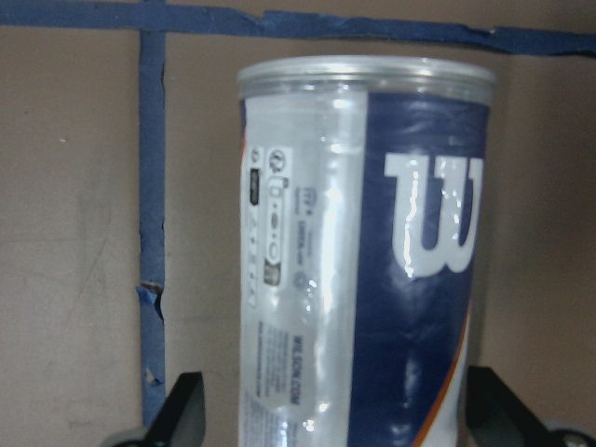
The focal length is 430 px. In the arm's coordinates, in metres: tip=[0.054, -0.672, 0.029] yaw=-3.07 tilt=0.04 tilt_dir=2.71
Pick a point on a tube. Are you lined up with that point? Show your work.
Tube: at (372, 280)
Spot straight below the gripper: (325, 350)
Offset right in the picture: about 0.006 m
Offset up in the picture: about 0.050 m
Picture right, in the arm's axes = (cos(yaw), sin(yaw)) = (cos(-3.07), sin(-3.07)) = (-0.997, -0.072)
Picture up, in the arm's axes = (-sin(yaw), cos(yaw)) = (0.072, -0.997)
Move = offset right * picture right + offset up * picture up = 0.006 * (-0.997, -0.072) + 0.050 * (0.072, -0.997) = (-0.002, -0.050) m
New position = tip + move = (0.054, -0.672) + (-0.002, -0.050) = (0.052, -0.722) m
Distance to move = sqrt((-0.002)^2 + (-0.050)^2) = 0.050 m
Lined up (within 0.02 m)? 0.050 >= 0.02, so no
